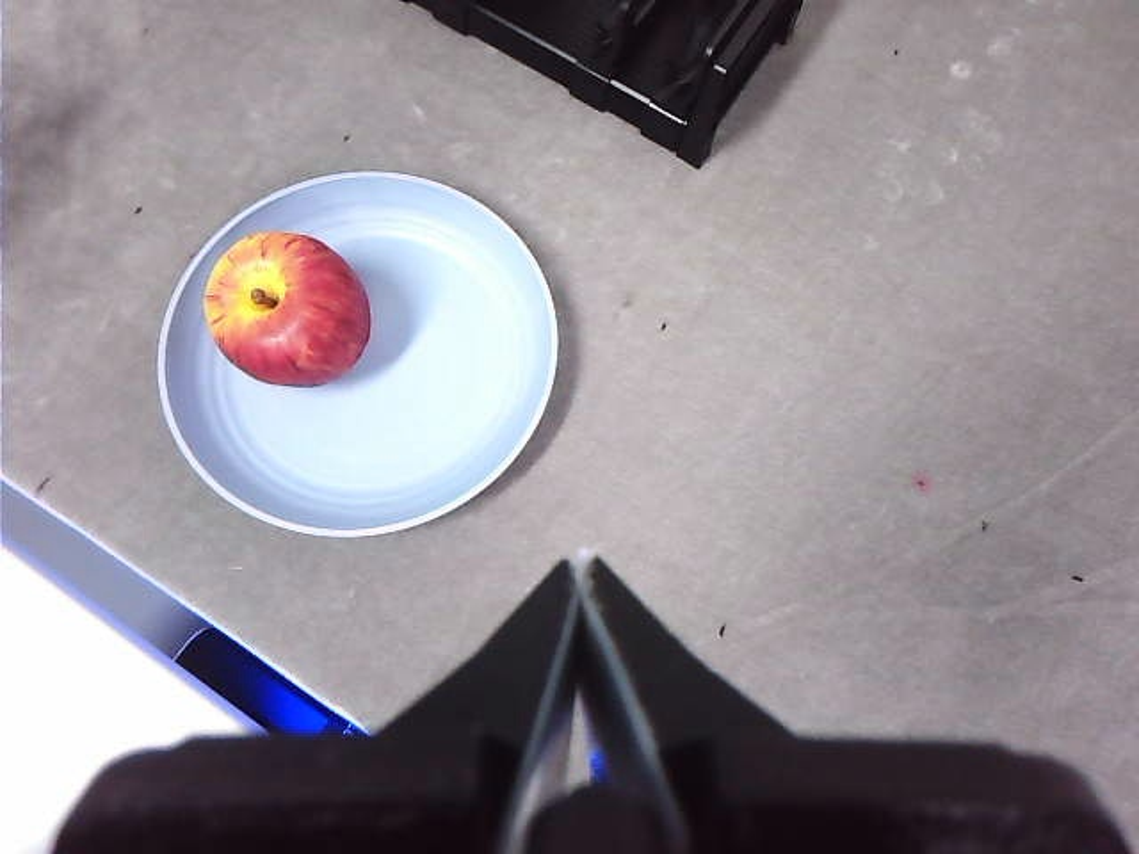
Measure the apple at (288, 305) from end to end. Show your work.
Actual span ≈ 7.0 cm
Endpoints: (288, 233), (288, 385)
Span in the image = 385 - 233 = 152 px
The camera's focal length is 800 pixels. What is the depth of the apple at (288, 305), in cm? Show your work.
Distance from the camera = focal length * actual span / span in the image = 800 * 7.0 / 152 = 36.8 cm
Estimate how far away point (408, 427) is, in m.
0.41
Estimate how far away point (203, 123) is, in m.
0.47
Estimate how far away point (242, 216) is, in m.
0.41
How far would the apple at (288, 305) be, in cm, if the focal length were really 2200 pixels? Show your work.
Distance from the camera = focal length * actual span / span in the image = 2200 * 7.0 / 152 = 101.3 cm
